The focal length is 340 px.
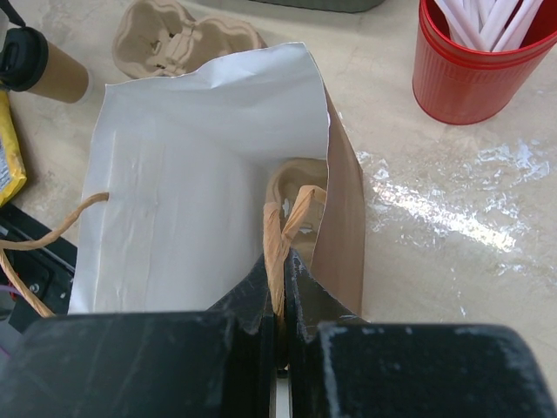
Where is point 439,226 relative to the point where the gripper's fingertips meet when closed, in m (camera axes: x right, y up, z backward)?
(0.169, 0.004, -0.222)

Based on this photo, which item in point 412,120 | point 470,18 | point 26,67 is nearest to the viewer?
point 470,18

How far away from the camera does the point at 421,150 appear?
383 mm

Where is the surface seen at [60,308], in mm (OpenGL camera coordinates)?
(-349, -146, -525)

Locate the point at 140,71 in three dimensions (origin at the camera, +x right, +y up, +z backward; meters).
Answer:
(-0.184, 0.181, -0.430)

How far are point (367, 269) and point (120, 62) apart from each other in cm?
40.7

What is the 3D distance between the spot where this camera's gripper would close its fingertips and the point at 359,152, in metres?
0.284

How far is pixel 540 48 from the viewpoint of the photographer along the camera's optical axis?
0.230m

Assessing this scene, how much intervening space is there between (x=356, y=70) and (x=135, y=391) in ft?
1.439

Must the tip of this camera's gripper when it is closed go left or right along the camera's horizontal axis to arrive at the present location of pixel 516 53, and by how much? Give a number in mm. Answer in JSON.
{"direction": "right", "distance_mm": 157}

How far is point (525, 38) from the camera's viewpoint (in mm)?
283

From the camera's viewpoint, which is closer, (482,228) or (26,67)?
(482,228)

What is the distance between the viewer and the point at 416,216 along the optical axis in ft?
1.244

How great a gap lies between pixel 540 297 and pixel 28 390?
419mm

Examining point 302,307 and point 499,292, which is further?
point 499,292

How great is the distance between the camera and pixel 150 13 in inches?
17.41

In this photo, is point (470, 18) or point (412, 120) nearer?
point (470, 18)

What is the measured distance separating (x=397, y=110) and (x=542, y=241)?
20.4cm

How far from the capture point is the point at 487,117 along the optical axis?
356mm

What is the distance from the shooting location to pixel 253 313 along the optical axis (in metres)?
0.079

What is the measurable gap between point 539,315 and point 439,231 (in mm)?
123

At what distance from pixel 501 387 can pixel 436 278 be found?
1.219ft

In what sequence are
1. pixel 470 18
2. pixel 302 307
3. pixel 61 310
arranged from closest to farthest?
1. pixel 302 307
2. pixel 470 18
3. pixel 61 310

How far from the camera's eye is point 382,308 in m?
0.384

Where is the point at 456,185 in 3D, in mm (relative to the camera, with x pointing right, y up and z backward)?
(185, 32, -369)

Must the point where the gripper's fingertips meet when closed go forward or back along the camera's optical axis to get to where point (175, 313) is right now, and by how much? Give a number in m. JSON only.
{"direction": "back", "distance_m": 0.115}

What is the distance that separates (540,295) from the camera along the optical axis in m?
0.337
